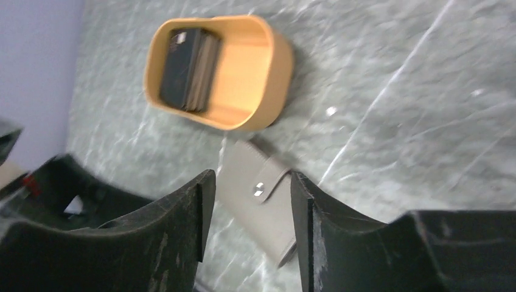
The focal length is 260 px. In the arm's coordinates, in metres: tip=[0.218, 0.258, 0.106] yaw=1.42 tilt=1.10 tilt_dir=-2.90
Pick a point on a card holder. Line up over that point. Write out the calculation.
Card holder: at (253, 179)
Where the gripper would land: (325, 175)
Error right in the picture ~ -0.069 m
Error up in the picture ~ -0.005 m
Picture right, in the arm's axes = (cos(yaw), sin(yaw)) = (cos(1.42), sin(1.42)) = (0.150, 0.989)
Picture up, in the arm's axes = (-sin(yaw), cos(yaw)) = (-0.989, 0.150)
Move = error right * picture right + error up * picture up = -0.069 * (0.150, 0.989) + (-0.005) * (-0.989, 0.150) = (-0.005, -0.069) m
Goal = tip + move = (0.218, 0.258) + (-0.005, -0.069) = (0.213, 0.189) m
Length of the move = sqrt((-0.005)**2 + (-0.069)**2) = 0.069 m
Lined up before the move (within 0.02 m)? 0.069 >= 0.02, so no
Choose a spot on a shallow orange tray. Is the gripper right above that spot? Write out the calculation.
Shallow orange tray: at (253, 71)
Where the gripper would land: (325, 175)
Error right in the picture ~ -0.073 m
Error up in the picture ~ 0.105 m
Picture right, in the arm's axes = (cos(yaw), sin(yaw)) = (cos(1.42), sin(1.42)) = (0.150, 0.989)
Picture up, in the arm's axes = (-sin(yaw), cos(yaw)) = (-0.989, 0.150)
Move = error right * picture right + error up * picture up = -0.073 * (0.150, 0.989) + 0.105 * (-0.989, 0.150) = (-0.115, -0.056) m
Goal = tip + move = (0.218, 0.258) + (-0.115, -0.056) = (0.103, 0.202) m
Length of the move = sqrt((-0.115)**2 + (-0.056)**2) = 0.128 m
Lined up (within 0.02 m)? 0.128 >= 0.02, so no
